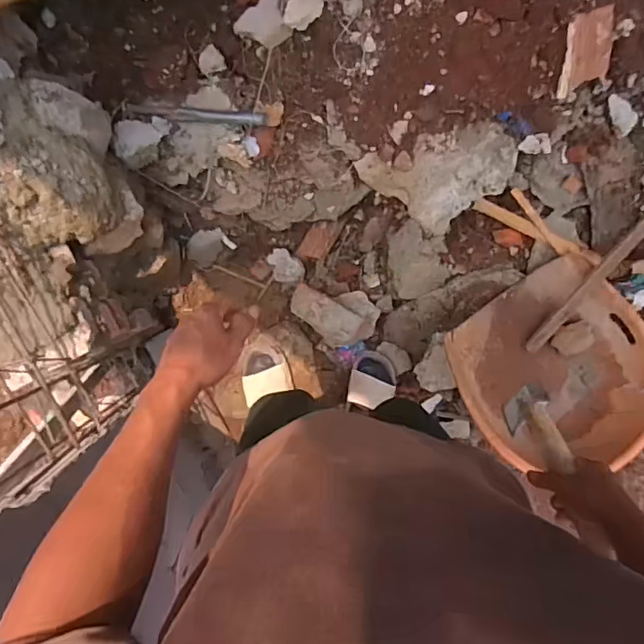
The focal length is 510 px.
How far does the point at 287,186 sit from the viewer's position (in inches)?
41.97

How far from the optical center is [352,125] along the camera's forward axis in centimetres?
95.2

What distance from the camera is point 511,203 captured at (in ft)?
3.626

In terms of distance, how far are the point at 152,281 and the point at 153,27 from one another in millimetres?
539

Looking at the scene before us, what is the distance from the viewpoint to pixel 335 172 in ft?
3.378

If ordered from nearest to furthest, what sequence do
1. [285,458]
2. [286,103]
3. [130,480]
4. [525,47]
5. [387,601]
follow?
[387,601] < [130,480] < [285,458] < [525,47] < [286,103]

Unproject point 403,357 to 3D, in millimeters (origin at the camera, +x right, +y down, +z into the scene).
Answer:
(194, 79, 1236)

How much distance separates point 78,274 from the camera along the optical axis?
0.892 m

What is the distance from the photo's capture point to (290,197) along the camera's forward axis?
1084mm

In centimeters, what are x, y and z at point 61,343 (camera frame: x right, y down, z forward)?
(-44.2, 3.2, 84.7)

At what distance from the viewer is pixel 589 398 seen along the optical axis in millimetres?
1210

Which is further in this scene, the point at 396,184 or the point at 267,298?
the point at 267,298

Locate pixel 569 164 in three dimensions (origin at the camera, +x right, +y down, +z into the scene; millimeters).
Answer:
(524, -340, 1065)

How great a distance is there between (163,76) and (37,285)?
0.445 metres

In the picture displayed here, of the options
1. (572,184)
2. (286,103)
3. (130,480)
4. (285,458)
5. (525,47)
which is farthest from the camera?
(572,184)

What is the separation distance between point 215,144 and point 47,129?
30.7 cm

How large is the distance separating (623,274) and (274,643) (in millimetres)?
1195

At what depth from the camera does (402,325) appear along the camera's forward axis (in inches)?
48.09

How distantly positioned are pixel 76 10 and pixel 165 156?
302 mm

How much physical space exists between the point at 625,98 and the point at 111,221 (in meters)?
1.063

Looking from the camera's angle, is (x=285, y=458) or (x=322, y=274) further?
(x=322, y=274)

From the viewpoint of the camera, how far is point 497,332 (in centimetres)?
114.6

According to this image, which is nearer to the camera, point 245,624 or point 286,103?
point 245,624
